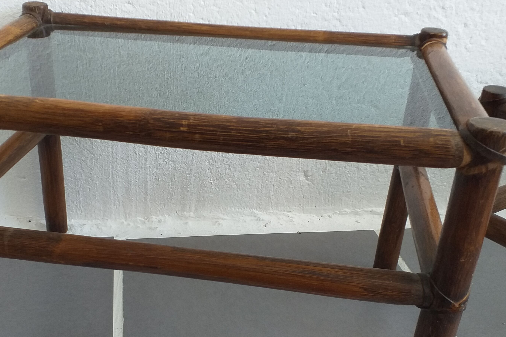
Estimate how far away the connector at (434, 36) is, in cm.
81.1
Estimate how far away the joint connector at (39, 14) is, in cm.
89.7
